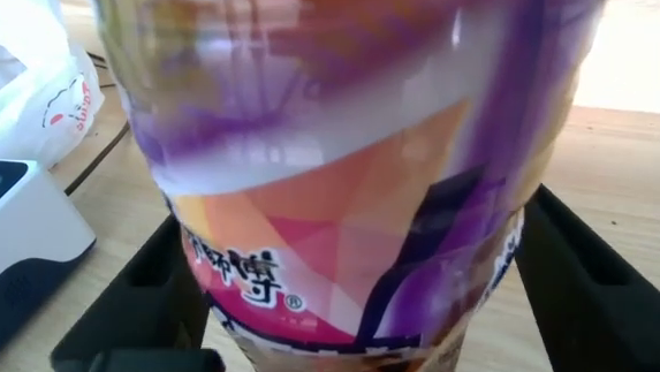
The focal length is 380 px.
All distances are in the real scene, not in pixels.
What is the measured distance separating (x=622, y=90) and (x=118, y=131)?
481 mm

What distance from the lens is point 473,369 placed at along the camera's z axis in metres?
0.178

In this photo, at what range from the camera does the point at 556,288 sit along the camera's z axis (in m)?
0.088

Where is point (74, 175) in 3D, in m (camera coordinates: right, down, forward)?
(-0.222, -0.009, 0.334)

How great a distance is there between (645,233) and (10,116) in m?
0.445

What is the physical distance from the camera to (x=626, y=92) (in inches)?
13.01

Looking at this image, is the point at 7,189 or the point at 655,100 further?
the point at 655,100

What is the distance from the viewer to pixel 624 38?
0.307m

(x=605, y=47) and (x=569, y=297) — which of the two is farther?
(x=605, y=47)

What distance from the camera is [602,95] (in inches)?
13.32

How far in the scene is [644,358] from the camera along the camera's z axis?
6.3cm

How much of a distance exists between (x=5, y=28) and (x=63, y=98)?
0.069m

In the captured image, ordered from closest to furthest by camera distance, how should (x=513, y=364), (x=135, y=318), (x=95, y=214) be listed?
(x=135, y=318) → (x=513, y=364) → (x=95, y=214)

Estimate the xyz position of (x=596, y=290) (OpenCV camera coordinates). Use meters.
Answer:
(0.054, 0.021, 0.076)

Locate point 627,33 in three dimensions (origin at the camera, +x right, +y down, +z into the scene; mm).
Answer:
(241, -123, 304)

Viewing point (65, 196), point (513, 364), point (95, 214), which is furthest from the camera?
point (95, 214)

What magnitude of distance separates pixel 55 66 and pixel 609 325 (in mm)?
378

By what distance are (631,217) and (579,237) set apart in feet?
0.680

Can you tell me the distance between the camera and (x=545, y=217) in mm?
96

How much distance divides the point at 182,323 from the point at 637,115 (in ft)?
1.314

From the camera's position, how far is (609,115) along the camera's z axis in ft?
1.092

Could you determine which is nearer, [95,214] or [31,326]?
[31,326]

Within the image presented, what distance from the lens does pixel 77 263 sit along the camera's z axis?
0.244 metres
